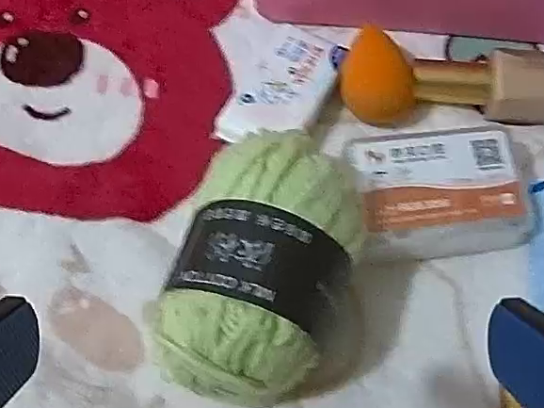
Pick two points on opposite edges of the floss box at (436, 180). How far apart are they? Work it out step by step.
Actual size: about 6.1 cm
Edge pixels: (431, 133), (446, 257)
Size in pixels = sqrt((446 - 431)^2 + (257 - 133)^2) = 125 px
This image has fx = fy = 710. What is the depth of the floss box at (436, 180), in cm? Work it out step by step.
Distance = focal length * actual size / size in pixels = 710 * 6.1 / 125 = 34.6 cm
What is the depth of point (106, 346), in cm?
30.8
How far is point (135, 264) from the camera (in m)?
0.33
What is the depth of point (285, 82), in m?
0.38
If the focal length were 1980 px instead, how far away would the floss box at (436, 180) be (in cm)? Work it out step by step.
Distance = focal length * actual size / size in pixels = 1980 * 6.1 / 125 = 96.6 cm
